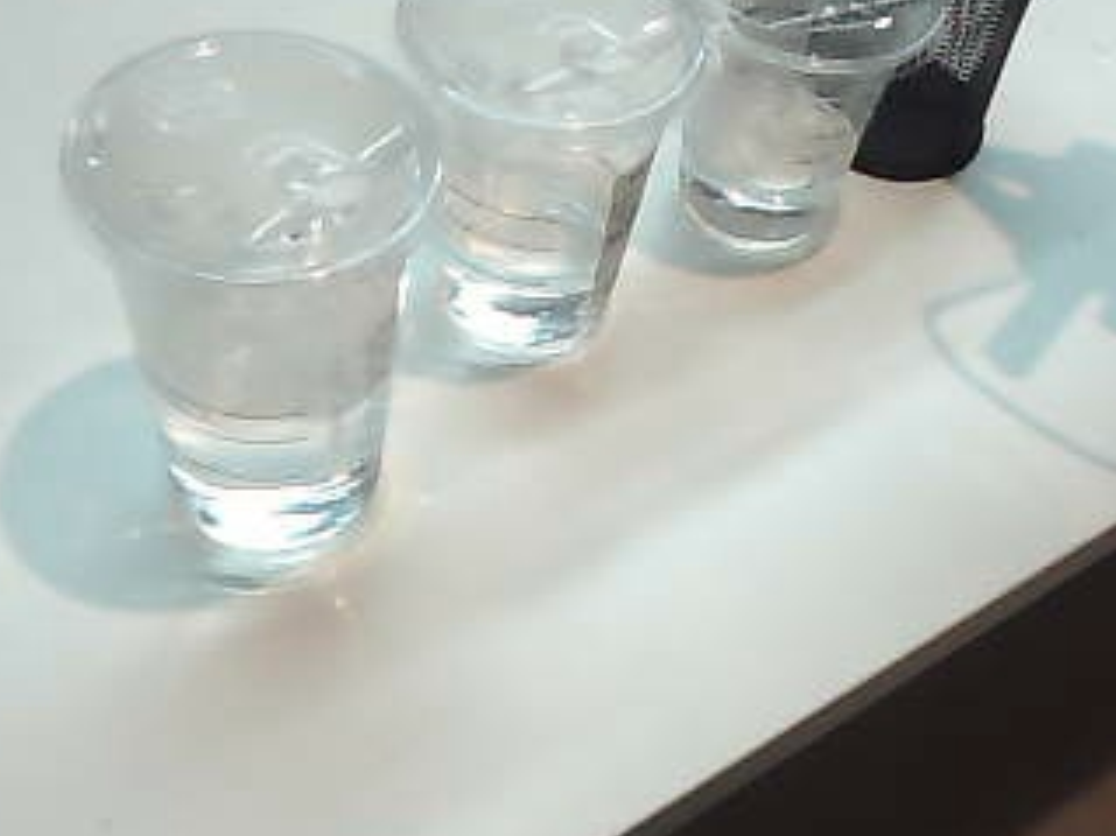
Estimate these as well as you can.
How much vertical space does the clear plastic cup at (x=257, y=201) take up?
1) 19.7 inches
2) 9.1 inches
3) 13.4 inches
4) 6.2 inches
4
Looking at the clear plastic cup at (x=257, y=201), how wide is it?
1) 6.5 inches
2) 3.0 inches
2
